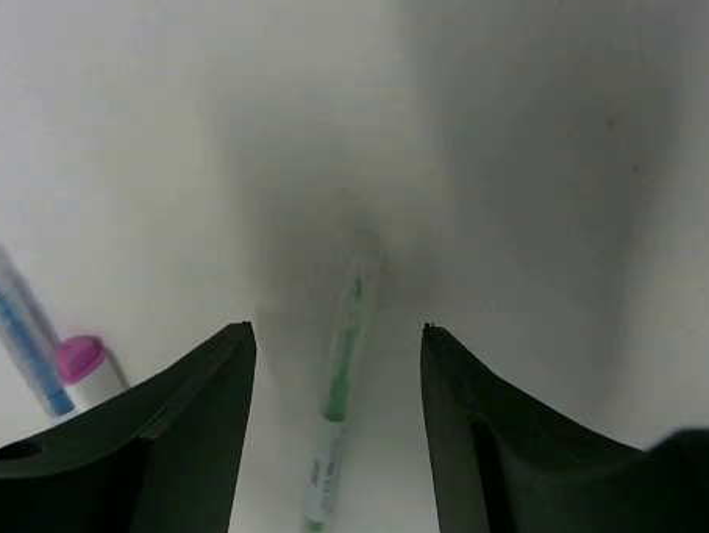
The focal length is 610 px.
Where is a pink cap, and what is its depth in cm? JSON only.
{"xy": [81, 355], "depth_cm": 16.5}
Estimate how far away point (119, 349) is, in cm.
16.8
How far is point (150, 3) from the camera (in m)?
0.117
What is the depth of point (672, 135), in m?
0.128
